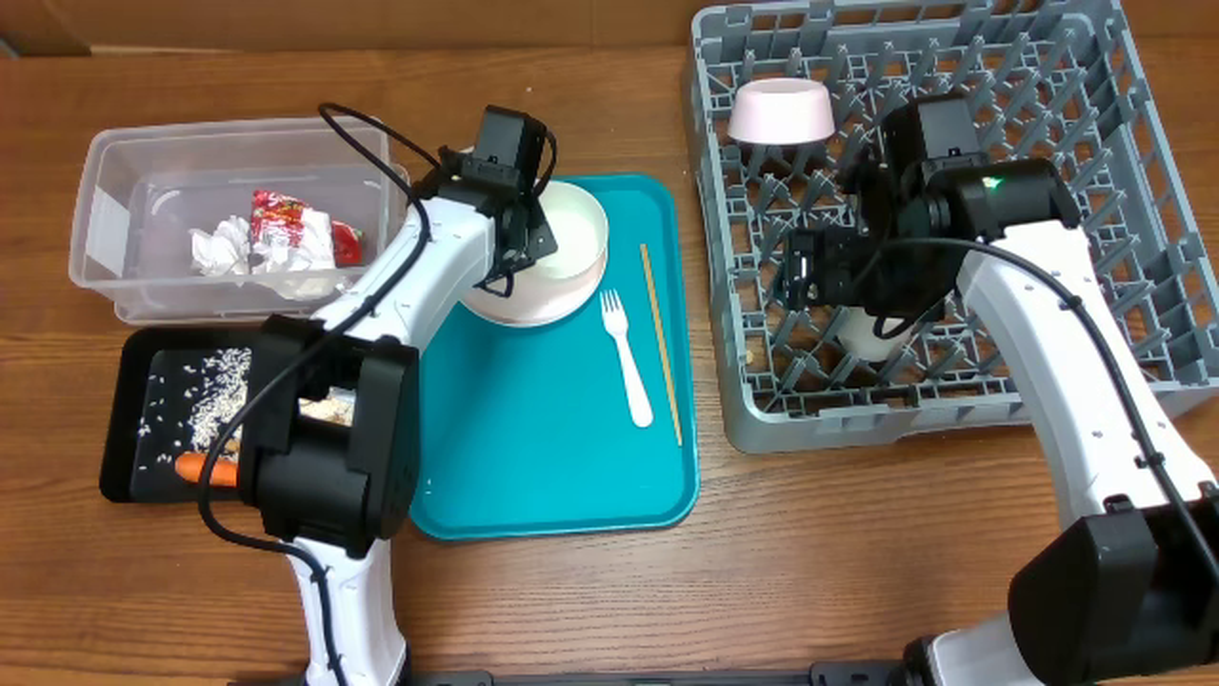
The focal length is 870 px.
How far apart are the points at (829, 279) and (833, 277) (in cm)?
0.4
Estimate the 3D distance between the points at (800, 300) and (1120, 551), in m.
0.345
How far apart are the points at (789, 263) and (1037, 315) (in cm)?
25.0
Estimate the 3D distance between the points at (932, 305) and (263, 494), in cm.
52.3
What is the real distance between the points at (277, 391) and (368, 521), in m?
0.091
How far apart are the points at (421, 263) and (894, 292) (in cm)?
35.6
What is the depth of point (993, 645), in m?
0.581
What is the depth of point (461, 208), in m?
0.640
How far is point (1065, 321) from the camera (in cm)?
47.7
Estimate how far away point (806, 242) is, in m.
0.717
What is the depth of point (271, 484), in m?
0.510
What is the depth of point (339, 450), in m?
0.514
